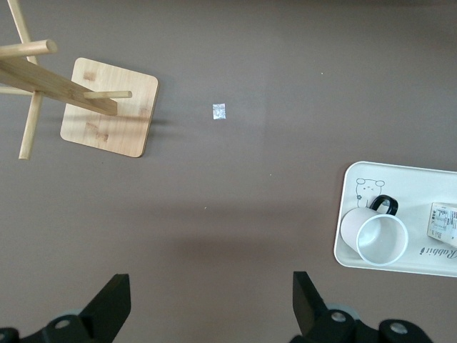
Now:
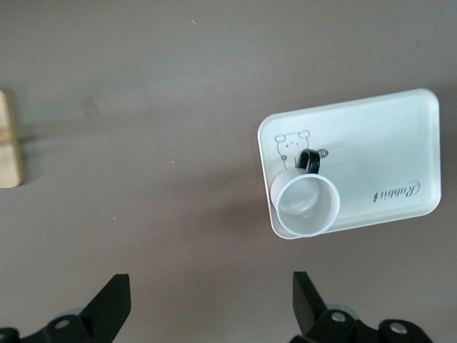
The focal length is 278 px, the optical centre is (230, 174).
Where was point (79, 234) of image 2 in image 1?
[170, 213]
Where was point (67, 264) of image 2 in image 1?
[150, 236]
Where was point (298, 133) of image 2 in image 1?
[375, 181]
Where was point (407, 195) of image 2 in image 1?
[448, 256]
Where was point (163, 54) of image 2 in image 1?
[291, 89]
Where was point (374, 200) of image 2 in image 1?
[420, 253]
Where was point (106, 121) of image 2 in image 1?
[228, 126]
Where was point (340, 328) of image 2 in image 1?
on the gripper
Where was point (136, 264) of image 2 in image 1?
[209, 252]
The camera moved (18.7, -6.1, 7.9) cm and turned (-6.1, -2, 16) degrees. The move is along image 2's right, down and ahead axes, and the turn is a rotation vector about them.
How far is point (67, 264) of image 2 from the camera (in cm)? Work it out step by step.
Match in image 1: (150, 236)
Lens distortion: small
With the camera's turn undone = (150, 236) rotated by (6.1, 2, -16) degrees = (177, 223)
Parallax in x = 177 − 67 = 110 px
Pixels from centre = 177 − 230 = -53 px
Depth = (focal length × move right − pixels from centre × move ahead) ÷ parallax = (278 × 18.7 − (-53) × 7.9) ÷ 110 = (5198.6 − (-418.7)) ÷ 110 = 5617.3 ÷ 110 = 51.1 cm
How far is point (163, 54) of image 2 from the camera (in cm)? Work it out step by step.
Match in image 1: (291, 89)
Lens distortion: small
With the camera's turn undone = (291, 89) rotated by (6.1, 2, -16) degrees = (273, 39)
Parallax in x = 273 − 163 = 110 px
Pixels from centre = 273 − 230 = 43 px
Depth = (focal length × move right − pixels from centre × move ahead) ÷ parallax = (278 × 18.7 − 43 × 7.9) ÷ 110 = (5198.6 − 339.7) ÷ 110 = 4858.9 ÷ 110 = 44.2 cm
